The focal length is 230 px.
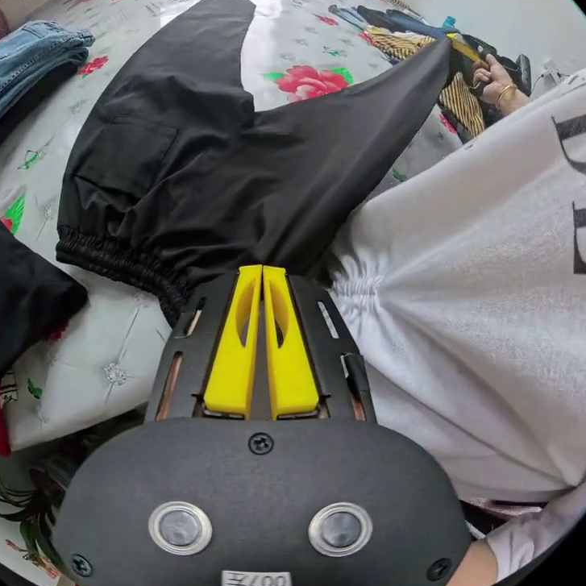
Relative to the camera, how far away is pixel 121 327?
19.6 cm

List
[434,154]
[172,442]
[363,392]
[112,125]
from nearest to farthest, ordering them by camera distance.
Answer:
[172,442]
[363,392]
[112,125]
[434,154]

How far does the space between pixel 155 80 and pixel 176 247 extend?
261mm

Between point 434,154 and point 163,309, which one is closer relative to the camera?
point 163,309

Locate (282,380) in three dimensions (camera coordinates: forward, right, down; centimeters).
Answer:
(7.1, -0.3, 2.8)

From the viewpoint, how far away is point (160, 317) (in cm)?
21.4

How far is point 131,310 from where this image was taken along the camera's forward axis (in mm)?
202

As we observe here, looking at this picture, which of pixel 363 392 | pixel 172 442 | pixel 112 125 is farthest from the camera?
pixel 112 125

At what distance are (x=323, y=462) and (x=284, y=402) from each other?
0.022m

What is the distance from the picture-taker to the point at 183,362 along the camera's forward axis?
0.069 meters

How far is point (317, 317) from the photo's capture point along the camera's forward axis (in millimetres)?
93

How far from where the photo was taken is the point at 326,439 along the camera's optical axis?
52 mm

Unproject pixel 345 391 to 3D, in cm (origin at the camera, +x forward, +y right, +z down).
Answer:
(6.9, 1.7, 3.1)

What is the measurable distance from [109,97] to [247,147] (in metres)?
0.239

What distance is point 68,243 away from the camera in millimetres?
159

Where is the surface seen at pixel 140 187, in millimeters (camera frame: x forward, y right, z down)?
(197, -168, -115)

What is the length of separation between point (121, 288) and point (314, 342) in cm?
22.5

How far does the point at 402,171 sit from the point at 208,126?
0.295 meters

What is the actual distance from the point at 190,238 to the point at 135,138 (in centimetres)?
15.6

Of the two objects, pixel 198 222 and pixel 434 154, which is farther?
pixel 434 154

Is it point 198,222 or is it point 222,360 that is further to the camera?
point 198,222

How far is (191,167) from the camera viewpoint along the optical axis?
0.701ft

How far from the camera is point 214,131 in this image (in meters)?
0.225
